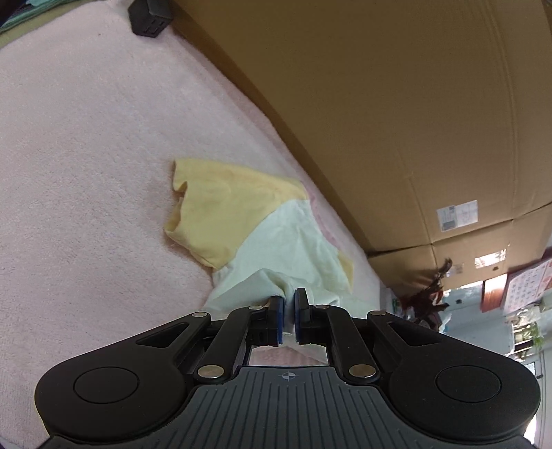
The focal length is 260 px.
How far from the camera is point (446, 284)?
0.677m

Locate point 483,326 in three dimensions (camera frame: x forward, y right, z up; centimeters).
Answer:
(95.8, 100.2, -44.4)

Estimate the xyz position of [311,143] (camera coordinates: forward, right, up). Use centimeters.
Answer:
(39.5, 4.5, 14.9)

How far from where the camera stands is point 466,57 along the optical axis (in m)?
0.212

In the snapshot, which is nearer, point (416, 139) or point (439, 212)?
point (416, 139)

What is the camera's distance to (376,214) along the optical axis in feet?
1.622

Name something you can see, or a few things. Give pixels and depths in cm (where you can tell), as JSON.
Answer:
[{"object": "yellow-and-white garment", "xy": [234, 213], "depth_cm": 26.3}, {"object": "small black box", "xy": [148, 19]}, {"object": "cardboard box", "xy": [396, 121], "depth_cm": 32.4}]

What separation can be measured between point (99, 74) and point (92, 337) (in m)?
0.228

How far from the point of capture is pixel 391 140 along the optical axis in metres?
0.353

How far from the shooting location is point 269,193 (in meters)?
0.318

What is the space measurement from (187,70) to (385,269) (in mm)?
622

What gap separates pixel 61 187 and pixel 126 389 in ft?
0.534

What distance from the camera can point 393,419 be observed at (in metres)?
0.043

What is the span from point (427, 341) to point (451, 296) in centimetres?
94.4

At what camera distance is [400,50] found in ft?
0.785

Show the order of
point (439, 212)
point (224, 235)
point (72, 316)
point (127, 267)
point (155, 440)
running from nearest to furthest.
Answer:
point (155, 440)
point (72, 316)
point (127, 267)
point (224, 235)
point (439, 212)

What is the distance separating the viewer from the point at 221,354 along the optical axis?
0.068 m

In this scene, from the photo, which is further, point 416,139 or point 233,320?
point 416,139
